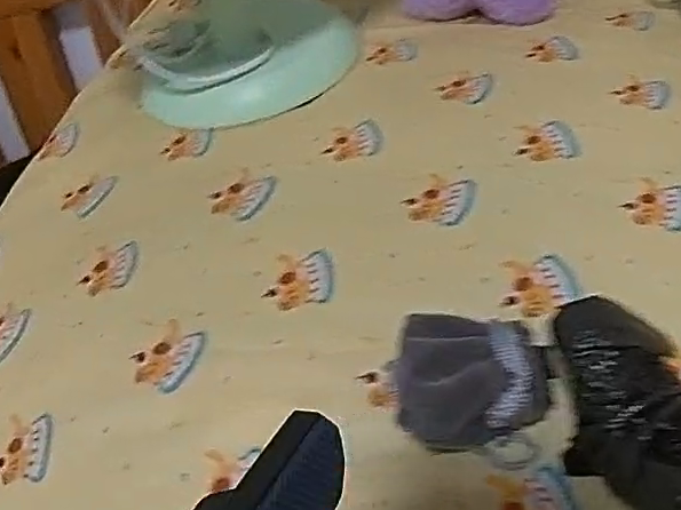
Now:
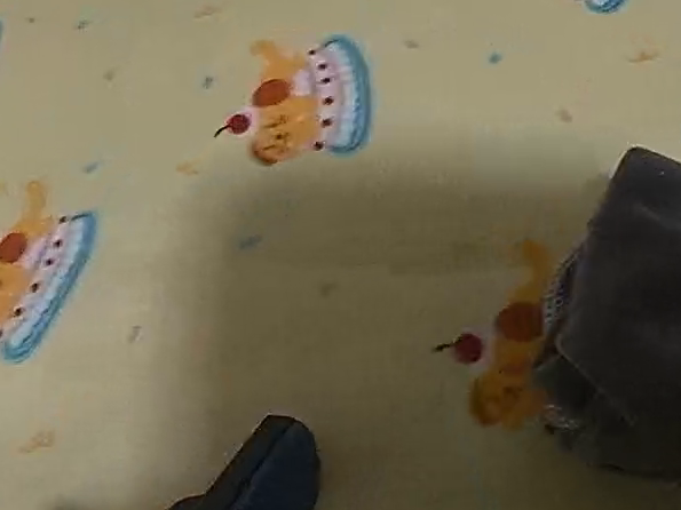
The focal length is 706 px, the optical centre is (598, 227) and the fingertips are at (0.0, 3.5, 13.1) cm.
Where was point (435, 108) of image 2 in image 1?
[363, 280]
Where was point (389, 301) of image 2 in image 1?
[343, 362]
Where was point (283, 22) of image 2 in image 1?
[291, 244]
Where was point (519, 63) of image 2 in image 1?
[403, 256]
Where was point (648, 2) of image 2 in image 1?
[474, 217]
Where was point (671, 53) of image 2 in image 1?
[482, 243]
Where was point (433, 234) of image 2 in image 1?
[360, 335]
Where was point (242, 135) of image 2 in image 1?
[273, 298]
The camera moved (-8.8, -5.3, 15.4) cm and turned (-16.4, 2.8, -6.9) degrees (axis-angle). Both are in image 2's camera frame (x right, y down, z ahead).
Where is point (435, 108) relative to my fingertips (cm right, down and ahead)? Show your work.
In image 1: (363, 280)
Lens distortion: too large to triangulate
Estimated depth: about 15.4 cm
Right of the camera: about -3.7 cm
Down from the camera: about -2.7 cm
From the fingertips = (right, down, depth) - fingertips = (-3.7, -2.7, 15.4) - (0.0, 3.5, 13.1) = (-3.7, -6.2, 2.3) cm
Would the fingertips close on that exact spot? no
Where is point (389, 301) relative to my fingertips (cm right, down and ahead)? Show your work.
In image 1: (343, 362)
Lens distortion: large, but it mostly cancels out here
Corrected for the turn = (343, 362) rotated by (16.4, -2.8, 6.9) degrees = (303, 125)
Shift in y = 125 - 301 = -176 px
Pixels from centre = 125 - 227 = -102 px
Depth = (focal length * move down - pixels from centre * move ahead) / shift = (706 * (-5.3) - (-102) * 15.4) / (-176) = (-3741.8 - (-1570.8)) / (-176) = -2171 / (-176) = 12.3 cm
Right of the camera: about -3.8 cm
Down from the camera: about 1.3 cm
From the fingertips = (right, down, depth) - fingertips = (-3.8, 1.3, 12.3) - (0.0, 3.5, 13.1) = (-3.8, -2.2, -0.8) cm
Would the fingertips close on that exact spot? no
